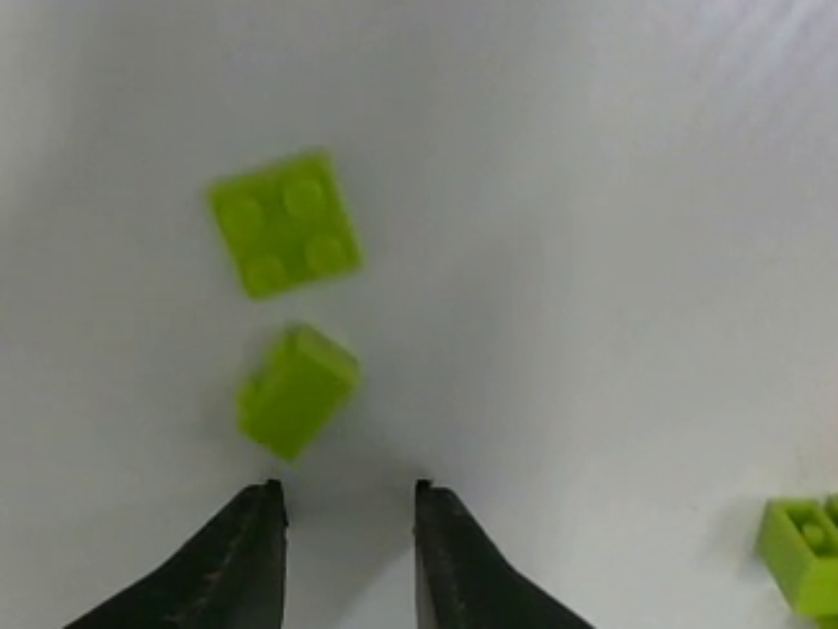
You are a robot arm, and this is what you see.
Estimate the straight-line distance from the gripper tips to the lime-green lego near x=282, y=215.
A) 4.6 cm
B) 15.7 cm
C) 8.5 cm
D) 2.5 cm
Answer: A
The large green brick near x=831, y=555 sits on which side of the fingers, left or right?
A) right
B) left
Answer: A
